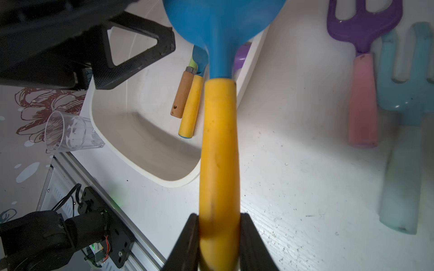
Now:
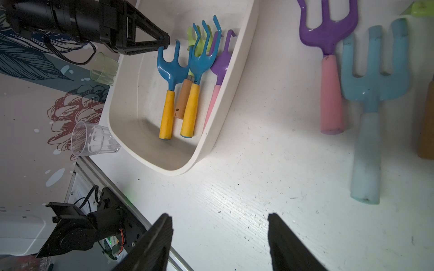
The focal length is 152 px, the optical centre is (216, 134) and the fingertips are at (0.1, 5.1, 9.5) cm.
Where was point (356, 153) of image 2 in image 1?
[388, 171]
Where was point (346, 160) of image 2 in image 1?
[375, 178]
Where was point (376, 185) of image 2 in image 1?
[415, 213]
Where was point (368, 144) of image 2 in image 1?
[406, 164]
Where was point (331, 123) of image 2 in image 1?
[363, 136]
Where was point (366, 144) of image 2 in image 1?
[404, 163]
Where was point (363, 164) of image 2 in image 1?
[399, 187]
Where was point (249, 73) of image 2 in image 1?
[263, 67]
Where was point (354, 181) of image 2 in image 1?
[385, 205]
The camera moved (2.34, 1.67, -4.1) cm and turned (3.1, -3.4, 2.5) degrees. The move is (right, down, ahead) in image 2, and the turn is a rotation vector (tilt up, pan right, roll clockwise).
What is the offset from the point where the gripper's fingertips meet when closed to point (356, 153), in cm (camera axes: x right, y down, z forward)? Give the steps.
Match in image 1: (388, 171)
Lens distortion: small
Without the rotation = (388, 171) rotated by (-3.1, 3.4, -2.5) degrees = (415, 174)
Shift in x = 415 - 356 = 59 px
Pixels from centre = 415 - 216 = 199 px
Depth = (focal length * move right - pixels from centre * move ahead) / shift = (152 * 2.34 - 199 * (-4.1)) / 59 = (355.68 - (-815.9)) / 59 = 1171.58 / 59 = 19.9 cm
Right of the camera: about 18.3 cm
Down from the camera: about 2.3 cm
From the fingertips = (right, down, depth) - fingertips = (18.3, 2.3, 19.9) - (0.1, 5.1, 9.5) = (18.2, -2.8, 10.4) cm
Between the fingers? no
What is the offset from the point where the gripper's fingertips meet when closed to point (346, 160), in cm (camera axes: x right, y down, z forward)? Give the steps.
Match in image 1: (375, 178)
Lens distortion: small
Without the rotation = (375, 178) rotated by (-3.1, 3.4, -2.5) degrees = (400, 183)
Shift in x = 400 - 346 = 54 px
Pixels from centre = 400 - 216 = 184 px
Depth = (focal length * move right - pixels from centre * move ahead) / shift = (152 * 2.34 - 184 * (-4.1)) / 54 = (355.68 - (-754.4)) / 54 = 1110.08 / 54 = 20.6 cm
Right of the camera: about 17.7 cm
Down from the camera: about 3.3 cm
From the fingertips = (right, down, depth) - fingertips = (17.7, 3.3, 20.6) - (0.1, 5.1, 9.5) = (17.6, -1.8, 11.1) cm
Between the fingers? no
